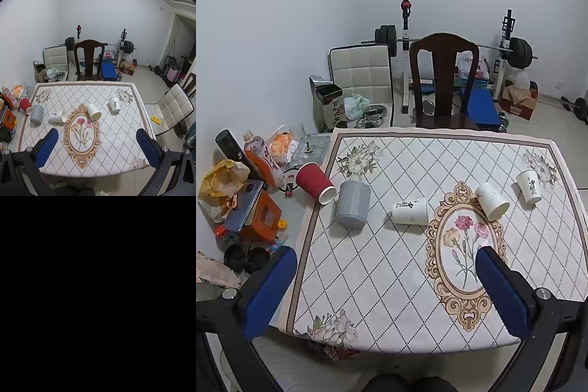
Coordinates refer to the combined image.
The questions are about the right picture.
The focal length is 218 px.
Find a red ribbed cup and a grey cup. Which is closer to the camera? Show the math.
Red ribbed cup: pixel (315, 183), depth ≈ 55.7 cm
Grey cup: pixel (353, 204), depth ≈ 50.1 cm
Comparison: 50.1 < 55.7
Closer: grey cup
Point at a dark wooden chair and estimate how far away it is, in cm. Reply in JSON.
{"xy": [442, 78], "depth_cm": 112.0}
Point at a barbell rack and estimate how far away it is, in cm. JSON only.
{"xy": [507, 50], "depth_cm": 146.6}
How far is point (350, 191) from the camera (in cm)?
51.8
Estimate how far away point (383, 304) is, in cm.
42.0
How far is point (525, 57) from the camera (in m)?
1.377
